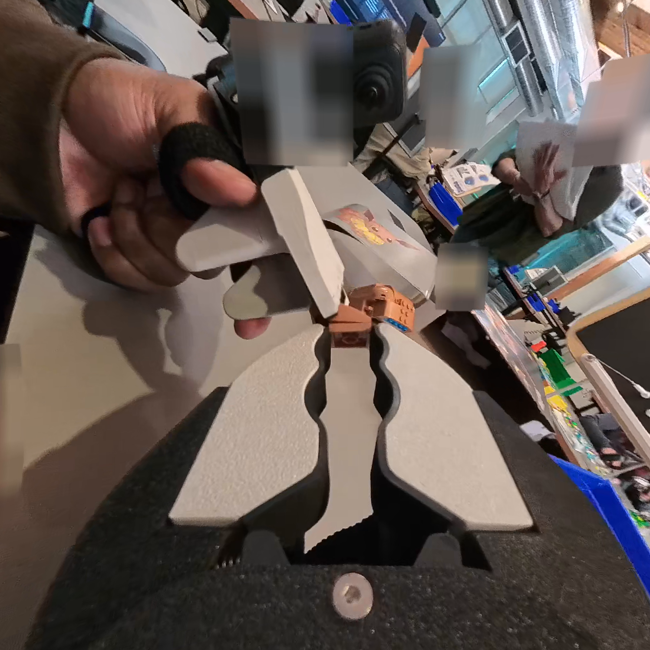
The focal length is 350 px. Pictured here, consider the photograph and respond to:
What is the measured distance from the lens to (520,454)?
0.072 metres

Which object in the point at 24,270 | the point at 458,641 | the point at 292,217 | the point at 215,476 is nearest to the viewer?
the point at 458,641

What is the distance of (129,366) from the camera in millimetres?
191

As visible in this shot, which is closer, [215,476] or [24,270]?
[215,476]

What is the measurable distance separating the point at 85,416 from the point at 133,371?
0.032 metres

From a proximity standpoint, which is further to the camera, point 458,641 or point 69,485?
point 69,485

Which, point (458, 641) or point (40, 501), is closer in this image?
point (458, 641)

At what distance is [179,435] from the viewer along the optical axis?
0.264 ft

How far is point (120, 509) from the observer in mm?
65

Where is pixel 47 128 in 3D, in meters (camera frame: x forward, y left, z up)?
(0.172, 0.120, 0.084)

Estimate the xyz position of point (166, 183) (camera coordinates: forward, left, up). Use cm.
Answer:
(14.9, 6.1, 5.5)

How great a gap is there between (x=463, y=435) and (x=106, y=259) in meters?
0.187

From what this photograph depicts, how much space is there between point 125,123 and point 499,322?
0.595m

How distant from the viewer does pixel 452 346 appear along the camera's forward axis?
58.7cm

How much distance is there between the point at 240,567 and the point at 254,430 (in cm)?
3.0

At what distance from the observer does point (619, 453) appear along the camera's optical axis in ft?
6.026

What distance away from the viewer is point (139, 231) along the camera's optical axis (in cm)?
18.0

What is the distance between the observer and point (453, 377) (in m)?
0.097

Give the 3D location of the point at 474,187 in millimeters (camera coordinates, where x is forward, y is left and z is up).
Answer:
(2813, -1220, 1085)

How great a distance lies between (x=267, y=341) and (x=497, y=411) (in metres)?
0.210

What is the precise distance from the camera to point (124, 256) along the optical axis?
18.8 centimetres

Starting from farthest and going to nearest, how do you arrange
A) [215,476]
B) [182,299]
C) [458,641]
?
[182,299], [215,476], [458,641]

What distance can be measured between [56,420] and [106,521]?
0.118m
